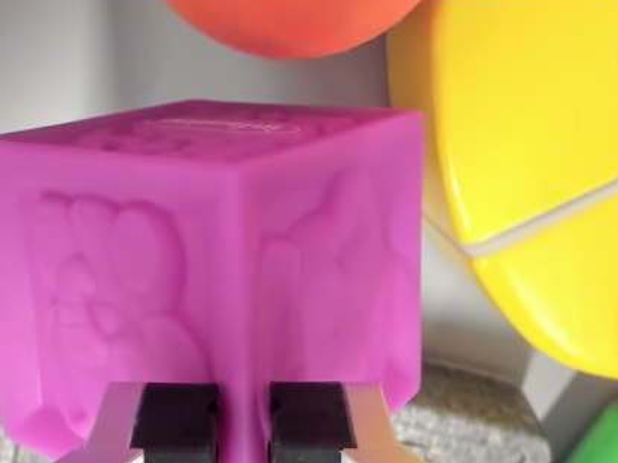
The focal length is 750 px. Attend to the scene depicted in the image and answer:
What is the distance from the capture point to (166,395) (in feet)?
0.332

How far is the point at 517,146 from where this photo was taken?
15.3 cm

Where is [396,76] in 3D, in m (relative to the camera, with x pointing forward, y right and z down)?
(0.160, 0.019, -0.033)

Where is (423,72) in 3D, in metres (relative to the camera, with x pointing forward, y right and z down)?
(0.148, 0.022, -0.031)

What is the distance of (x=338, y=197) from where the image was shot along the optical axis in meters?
0.113

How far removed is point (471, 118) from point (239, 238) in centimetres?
6.9

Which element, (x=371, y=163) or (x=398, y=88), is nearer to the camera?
(x=371, y=163)

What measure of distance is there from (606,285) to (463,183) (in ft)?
0.143

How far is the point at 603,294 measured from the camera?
0.555 ft

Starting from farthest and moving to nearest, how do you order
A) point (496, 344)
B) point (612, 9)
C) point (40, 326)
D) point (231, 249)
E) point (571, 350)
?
1. point (496, 344)
2. point (571, 350)
3. point (612, 9)
4. point (40, 326)
5. point (231, 249)

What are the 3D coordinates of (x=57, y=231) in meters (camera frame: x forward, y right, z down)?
(0.110, -0.037, 0.000)

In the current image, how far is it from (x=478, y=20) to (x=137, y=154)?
0.074 m

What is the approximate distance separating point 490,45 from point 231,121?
0.174 ft

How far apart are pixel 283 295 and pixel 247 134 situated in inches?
1.03

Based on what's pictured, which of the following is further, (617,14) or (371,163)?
(617,14)

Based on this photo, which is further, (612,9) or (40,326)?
(612,9)

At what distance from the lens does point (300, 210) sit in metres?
0.106

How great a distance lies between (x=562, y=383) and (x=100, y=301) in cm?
14.0

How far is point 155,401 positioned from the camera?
0.328 feet

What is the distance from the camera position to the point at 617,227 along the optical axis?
166 millimetres

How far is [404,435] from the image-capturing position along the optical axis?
17.7cm

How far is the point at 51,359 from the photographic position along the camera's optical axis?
0.118 metres

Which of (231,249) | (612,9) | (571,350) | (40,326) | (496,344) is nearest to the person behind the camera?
(231,249)
